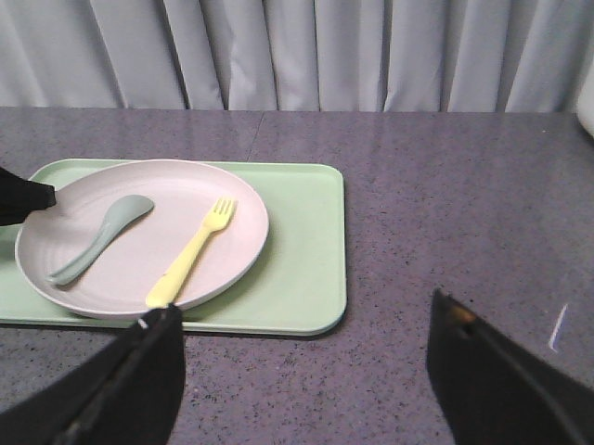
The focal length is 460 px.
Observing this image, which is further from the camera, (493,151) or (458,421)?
(493,151)

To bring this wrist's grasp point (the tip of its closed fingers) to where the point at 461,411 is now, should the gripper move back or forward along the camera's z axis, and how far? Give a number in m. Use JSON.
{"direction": "back", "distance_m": 0.020}

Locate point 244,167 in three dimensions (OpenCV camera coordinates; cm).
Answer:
(-6.3, -5.7, 58.0)

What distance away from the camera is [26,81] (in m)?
0.77

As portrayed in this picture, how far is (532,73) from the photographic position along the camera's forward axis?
68.6 cm

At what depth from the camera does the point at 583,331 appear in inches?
14.43

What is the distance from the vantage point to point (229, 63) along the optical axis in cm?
73.6

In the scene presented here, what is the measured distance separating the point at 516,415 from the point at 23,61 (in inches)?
34.19

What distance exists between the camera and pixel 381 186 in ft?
1.80

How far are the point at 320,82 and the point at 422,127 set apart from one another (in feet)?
0.59

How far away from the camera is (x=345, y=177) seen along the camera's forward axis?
0.57m

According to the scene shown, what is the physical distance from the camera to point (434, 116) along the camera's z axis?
2.350 ft

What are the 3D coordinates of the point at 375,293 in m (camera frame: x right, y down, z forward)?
(0.072, 0.072, 0.405)

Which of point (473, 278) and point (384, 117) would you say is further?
point (384, 117)

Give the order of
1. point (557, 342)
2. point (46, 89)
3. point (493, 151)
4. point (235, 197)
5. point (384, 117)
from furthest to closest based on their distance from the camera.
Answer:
1. point (46, 89)
2. point (384, 117)
3. point (493, 151)
4. point (235, 197)
5. point (557, 342)

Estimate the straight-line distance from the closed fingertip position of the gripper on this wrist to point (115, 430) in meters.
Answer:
0.05

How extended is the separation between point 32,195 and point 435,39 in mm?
576

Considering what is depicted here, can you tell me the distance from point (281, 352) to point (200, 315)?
0.08m

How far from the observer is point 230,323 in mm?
378

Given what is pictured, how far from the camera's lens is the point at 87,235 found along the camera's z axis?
0.47m

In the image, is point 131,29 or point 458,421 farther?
point 131,29

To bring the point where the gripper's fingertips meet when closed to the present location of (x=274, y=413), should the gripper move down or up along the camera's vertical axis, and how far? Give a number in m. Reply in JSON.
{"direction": "down", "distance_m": 0.106}

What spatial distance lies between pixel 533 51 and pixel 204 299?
0.59 meters

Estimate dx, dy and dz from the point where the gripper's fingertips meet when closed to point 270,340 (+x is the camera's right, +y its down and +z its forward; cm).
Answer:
(-2.2, 7.1, 24.8)

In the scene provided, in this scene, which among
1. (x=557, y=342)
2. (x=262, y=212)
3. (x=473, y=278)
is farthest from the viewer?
(x=262, y=212)

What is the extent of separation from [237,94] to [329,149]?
0.717 feet

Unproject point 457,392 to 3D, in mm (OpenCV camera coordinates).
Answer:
(35, 38, 98)
